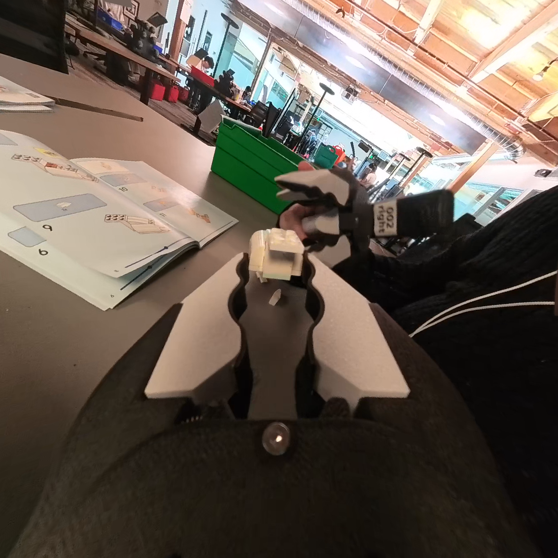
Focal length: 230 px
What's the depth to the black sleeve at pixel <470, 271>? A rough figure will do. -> About 0.3 metres
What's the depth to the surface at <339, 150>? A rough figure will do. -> About 4.3 metres
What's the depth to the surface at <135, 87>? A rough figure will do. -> About 4.0 metres
